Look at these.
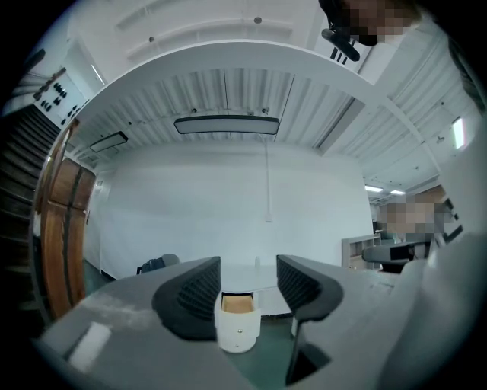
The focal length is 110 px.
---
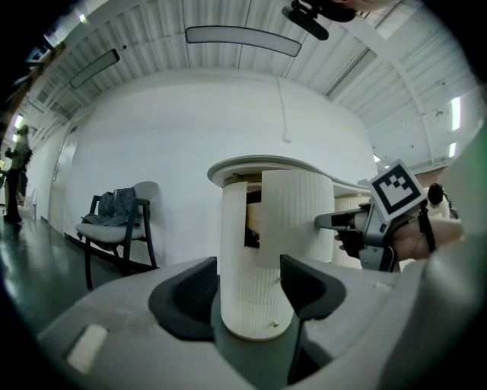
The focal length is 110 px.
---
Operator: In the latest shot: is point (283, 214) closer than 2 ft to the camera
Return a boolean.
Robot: True
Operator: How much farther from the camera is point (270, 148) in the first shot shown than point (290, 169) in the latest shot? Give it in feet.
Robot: 4.4
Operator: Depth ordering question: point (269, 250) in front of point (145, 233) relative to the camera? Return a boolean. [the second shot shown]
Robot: True
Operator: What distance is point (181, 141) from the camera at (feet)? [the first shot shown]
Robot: 5.5
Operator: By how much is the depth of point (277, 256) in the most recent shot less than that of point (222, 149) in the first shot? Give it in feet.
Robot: 4.6
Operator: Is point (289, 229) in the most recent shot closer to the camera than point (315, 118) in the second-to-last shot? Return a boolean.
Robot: True
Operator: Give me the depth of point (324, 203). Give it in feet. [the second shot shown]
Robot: 0.8
